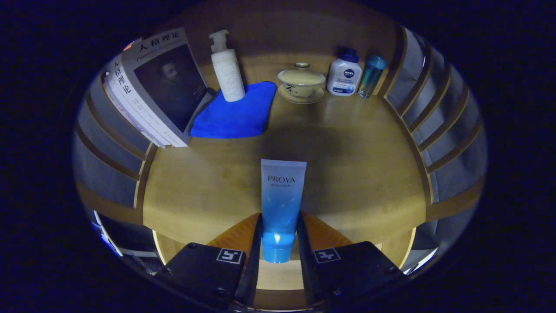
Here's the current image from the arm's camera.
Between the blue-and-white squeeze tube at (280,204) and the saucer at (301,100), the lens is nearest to the blue-and-white squeeze tube.
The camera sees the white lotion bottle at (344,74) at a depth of 185mm.
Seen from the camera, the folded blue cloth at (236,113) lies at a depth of 205mm.
